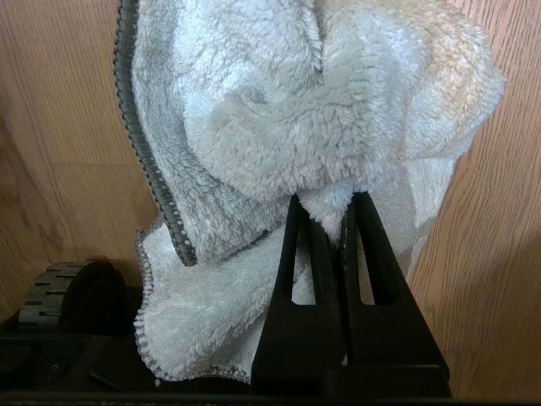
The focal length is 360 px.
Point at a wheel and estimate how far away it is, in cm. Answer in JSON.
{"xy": [76, 302], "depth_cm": 44.5}
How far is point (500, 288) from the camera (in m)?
0.516
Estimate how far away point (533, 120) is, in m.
0.417
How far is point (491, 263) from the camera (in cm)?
49.8
